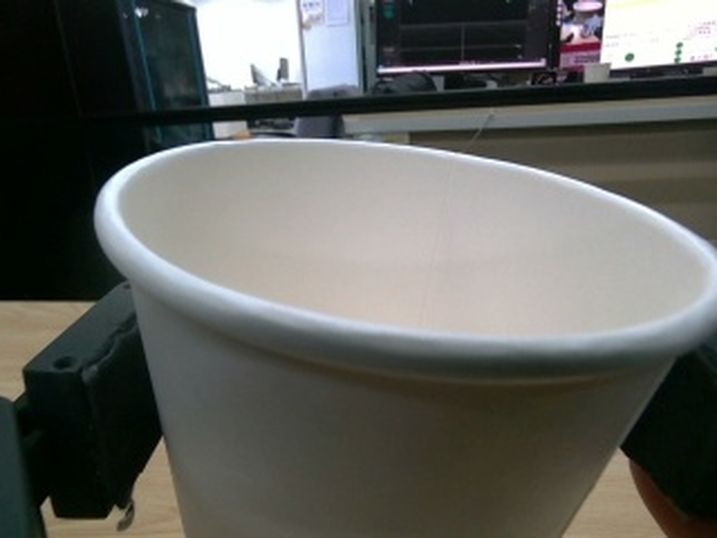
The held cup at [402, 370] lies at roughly 0.04 metres from the camera.
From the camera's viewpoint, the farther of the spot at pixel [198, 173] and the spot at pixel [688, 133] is the spot at pixel [688, 133].
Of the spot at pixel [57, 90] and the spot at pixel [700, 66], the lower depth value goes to the spot at pixel [57, 90].
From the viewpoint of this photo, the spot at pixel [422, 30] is 1.67 metres away.
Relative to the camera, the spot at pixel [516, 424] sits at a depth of 0.05 metres.
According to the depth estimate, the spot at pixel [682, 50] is 1.63 metres from the camera.
